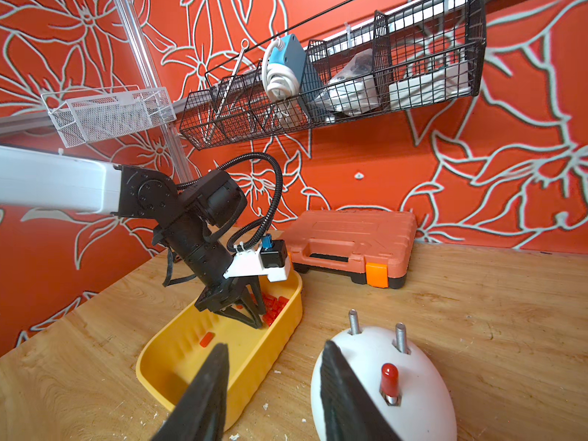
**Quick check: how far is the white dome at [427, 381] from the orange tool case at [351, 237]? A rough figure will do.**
0.32 m.

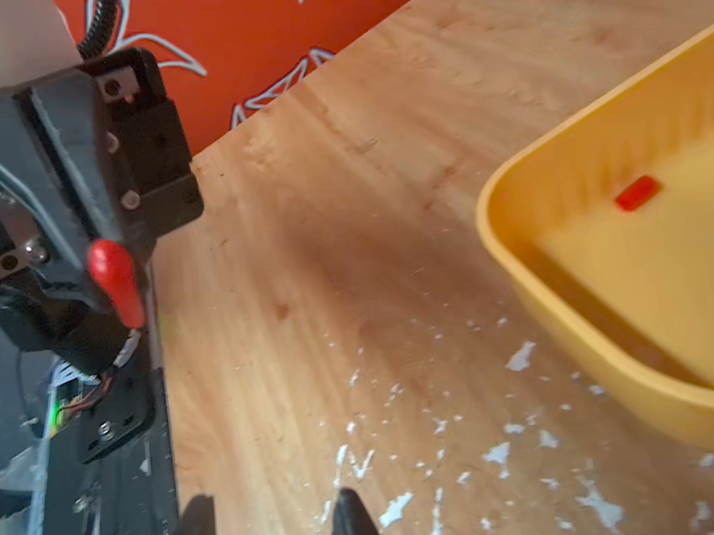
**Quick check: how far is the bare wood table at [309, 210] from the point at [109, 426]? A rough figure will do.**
0.25 m.

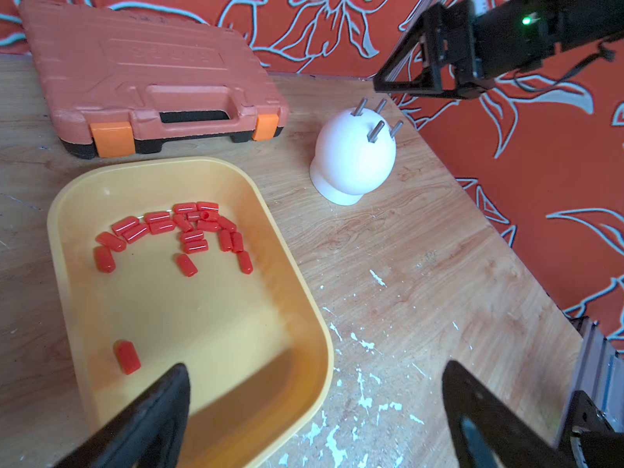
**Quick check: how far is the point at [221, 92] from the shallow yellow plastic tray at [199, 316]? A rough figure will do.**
0.27 m.

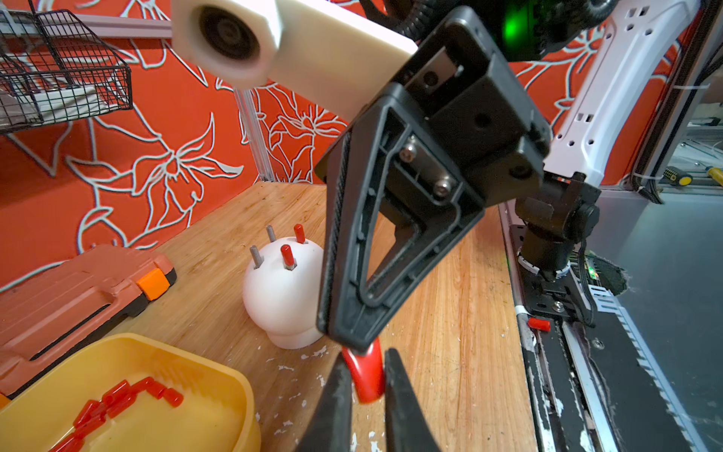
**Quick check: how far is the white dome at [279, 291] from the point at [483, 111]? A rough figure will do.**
0.26 m.

